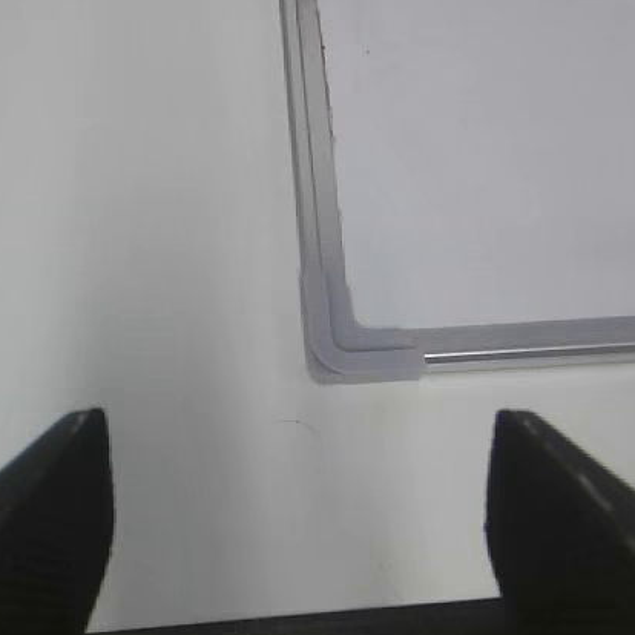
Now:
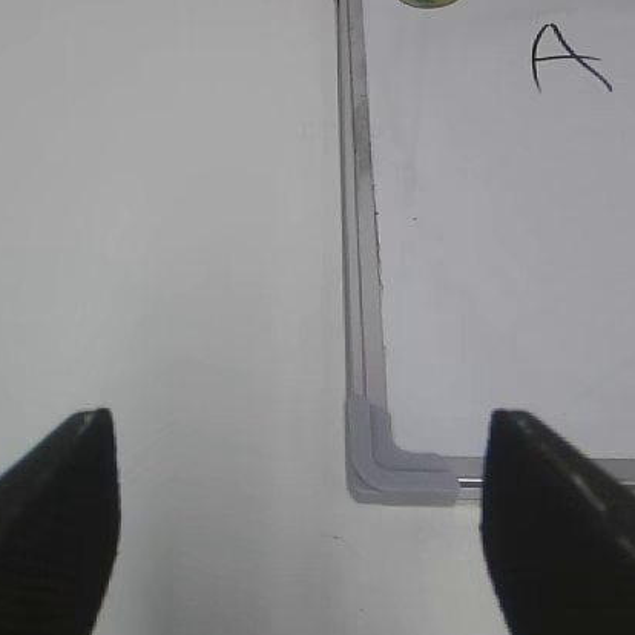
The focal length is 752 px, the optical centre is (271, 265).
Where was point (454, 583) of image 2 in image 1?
[421, 460]
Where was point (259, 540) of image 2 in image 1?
[216, 434]
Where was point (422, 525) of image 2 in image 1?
[386, 403]
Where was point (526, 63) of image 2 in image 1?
out of view
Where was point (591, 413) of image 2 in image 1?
[563, 269]
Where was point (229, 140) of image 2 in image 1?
out of view
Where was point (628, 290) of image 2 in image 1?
[605, 124]
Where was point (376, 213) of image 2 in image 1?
[323, 47]
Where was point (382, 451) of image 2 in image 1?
[341, 329]
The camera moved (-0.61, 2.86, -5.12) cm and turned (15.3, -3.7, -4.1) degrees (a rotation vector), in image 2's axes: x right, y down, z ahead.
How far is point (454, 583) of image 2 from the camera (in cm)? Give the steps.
In image 1: (421, 460)
Lens distortion: small
Corrected for the turn = (421, 460) rotated by (-15.3, 3.7, 4.1) degrees = (469, 716)
Parallax in y = 716 − 583 = 133 px
Pixels from centre = 716 − 265 = 451 px
Depth = (focal length × move down − pixels from centre × move ahead) / parallax = (752 × 2.86 − 451 × (-5.12)) / 133 = (2150.72 − (-2309.12)) / 133 = 4459.84 / 133 = 33.5 cm
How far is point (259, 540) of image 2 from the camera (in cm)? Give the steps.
In image 1: (216, 434)
Lens distortion: small
Corrected for the turn = (216, 434) rotated by (-15.3, 3.7, 4.1) degrees = (241, 660)
Parallax in y = 660 − 540 = 120 px
Pixels from centre = 660 − 265 = 395 px
Depth = (focal length × move down − pixels from centre × move ahead) / parallax = (752 × 2.86 − 395 × (-5.12)) / 120 = (2150.72 − (-2022.4)) / 120 = 4173.12 / 120 = 34.8 cm
